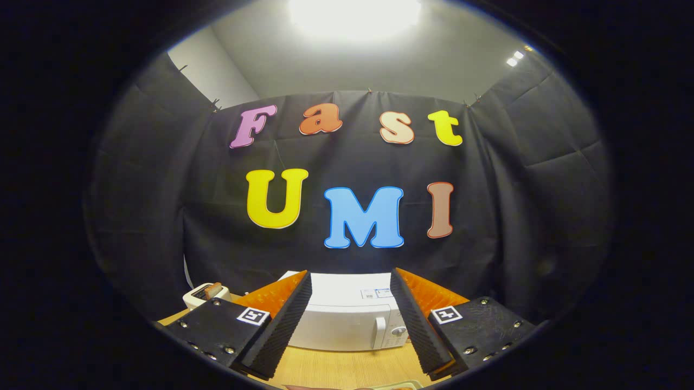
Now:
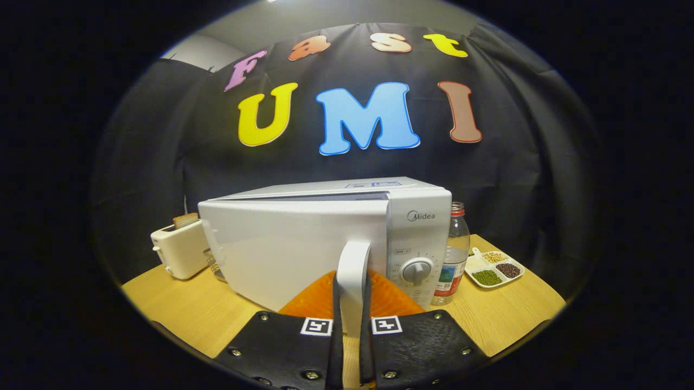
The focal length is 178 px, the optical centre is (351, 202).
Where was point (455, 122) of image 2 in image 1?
[433, 221]
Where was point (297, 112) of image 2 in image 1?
[306, 202]
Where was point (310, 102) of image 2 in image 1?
[318, 192]
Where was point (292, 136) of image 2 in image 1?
[300, 223]
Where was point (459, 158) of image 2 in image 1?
[431, 249]
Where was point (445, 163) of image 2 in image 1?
[420, 254]
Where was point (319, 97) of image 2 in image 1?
[327, 193]
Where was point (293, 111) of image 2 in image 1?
[303, 203]
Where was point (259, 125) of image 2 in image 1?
[269, 208]
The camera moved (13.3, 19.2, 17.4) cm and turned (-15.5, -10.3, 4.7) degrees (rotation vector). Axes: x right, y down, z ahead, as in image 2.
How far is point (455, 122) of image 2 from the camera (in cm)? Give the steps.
Same point in image 1: (433, 221)
Lens distortion: too large to triangulate
Depth by eye ≈ 47.4 cm
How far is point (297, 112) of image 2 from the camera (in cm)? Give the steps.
Same point in image 1: (306, 202)
Lens distortion: too large to triangulate
Depth by eye ≈ 54.4 cm
